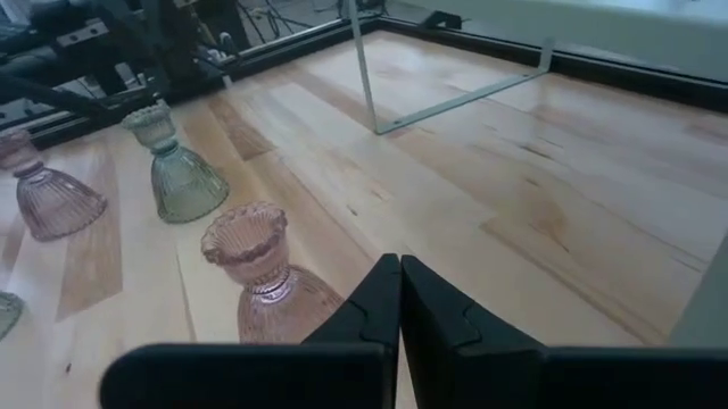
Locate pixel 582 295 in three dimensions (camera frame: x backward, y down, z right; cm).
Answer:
(-20.6, 5.0, 12.2)

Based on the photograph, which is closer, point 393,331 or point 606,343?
point 393,331

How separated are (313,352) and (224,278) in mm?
255

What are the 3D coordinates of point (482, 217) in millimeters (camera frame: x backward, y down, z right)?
(-268, 8, 85)

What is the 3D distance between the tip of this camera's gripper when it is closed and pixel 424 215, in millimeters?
176

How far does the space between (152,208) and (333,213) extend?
189mm

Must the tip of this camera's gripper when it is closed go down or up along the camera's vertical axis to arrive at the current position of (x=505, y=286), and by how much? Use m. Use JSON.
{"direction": "down", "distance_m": 0.029}

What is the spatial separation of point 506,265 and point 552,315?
41 mm

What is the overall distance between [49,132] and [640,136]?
0.730 meters

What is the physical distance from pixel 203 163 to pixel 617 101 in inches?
15.76

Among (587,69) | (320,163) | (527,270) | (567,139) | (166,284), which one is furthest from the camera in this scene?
(587,69)

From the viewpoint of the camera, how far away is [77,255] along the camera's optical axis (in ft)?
1.057

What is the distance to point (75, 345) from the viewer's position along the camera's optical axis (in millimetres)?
243

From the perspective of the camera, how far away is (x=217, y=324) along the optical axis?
0.237 meters

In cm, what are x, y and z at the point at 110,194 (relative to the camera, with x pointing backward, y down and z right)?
(-39.6, -1.3, -27.5)

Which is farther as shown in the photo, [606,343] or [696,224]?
[696,224]

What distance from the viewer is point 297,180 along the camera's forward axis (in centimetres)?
35.2

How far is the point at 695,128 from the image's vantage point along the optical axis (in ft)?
0.990

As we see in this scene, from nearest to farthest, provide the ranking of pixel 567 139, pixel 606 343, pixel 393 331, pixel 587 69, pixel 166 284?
pixel 393 331, pixel 606 343, pixel 166 284, pixel 567 139, pixel 587 69

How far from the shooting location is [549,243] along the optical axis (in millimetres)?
238

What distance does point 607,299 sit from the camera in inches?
7.95

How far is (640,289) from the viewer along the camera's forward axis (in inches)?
7.98

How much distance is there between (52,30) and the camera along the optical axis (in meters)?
0.375

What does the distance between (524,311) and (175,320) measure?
0.719 ft

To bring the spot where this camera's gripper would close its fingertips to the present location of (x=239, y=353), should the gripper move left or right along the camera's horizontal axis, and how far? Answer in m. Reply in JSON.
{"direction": "left", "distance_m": 0.023}

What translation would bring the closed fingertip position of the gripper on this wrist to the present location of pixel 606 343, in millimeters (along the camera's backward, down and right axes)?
(-75, 50, 110)

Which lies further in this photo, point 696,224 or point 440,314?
point 696,224
